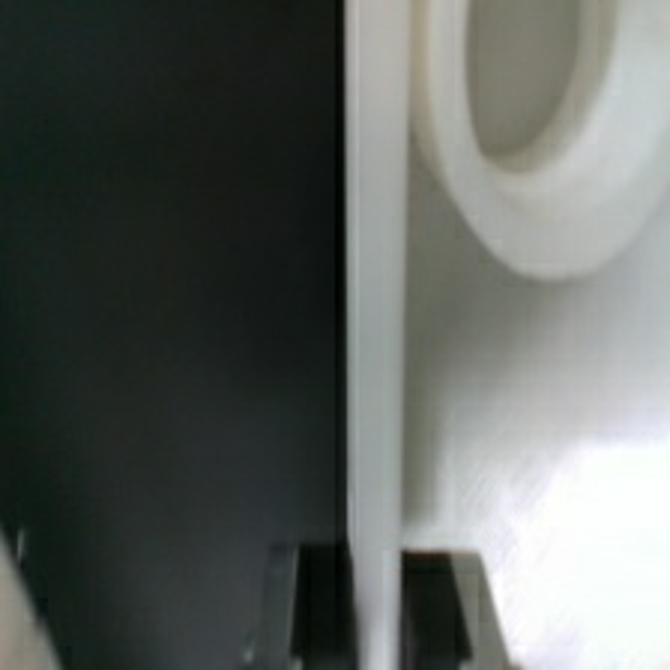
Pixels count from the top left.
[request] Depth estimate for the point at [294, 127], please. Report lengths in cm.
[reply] 9.6 cm, roughly.
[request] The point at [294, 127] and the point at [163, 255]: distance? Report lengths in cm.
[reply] I get 3.3 cm.
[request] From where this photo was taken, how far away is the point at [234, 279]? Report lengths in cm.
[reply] The depth is 10.2 cm.
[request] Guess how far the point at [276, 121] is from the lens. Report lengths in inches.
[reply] Roughly 3.8 in from the viewpoint.
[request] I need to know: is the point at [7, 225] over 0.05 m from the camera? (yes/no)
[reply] Yes
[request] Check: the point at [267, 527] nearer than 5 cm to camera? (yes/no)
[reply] No
